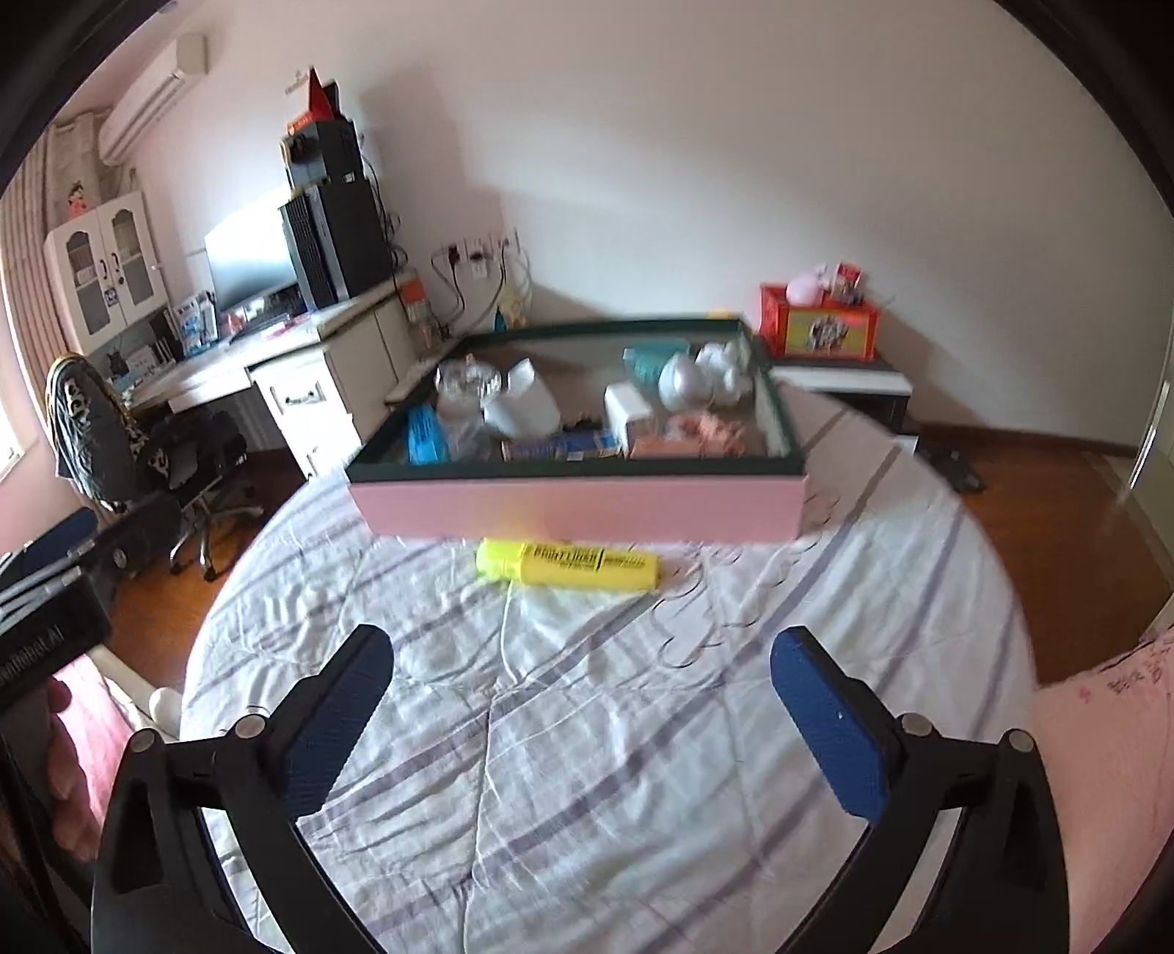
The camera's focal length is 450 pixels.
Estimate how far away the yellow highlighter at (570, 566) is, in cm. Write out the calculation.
Real size ≈ 9.9 cm
Opposite edges: (476, 558), (657, 574)
Size in the image = √((657 - 476)² + (574 - 558)²) = 182 px
Distance from the camera = focal length × real size / size in the image = 450 × 9.9 / 182 = 24.5 cm
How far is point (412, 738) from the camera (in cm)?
17.7
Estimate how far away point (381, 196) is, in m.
1.091
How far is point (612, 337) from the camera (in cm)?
40.5
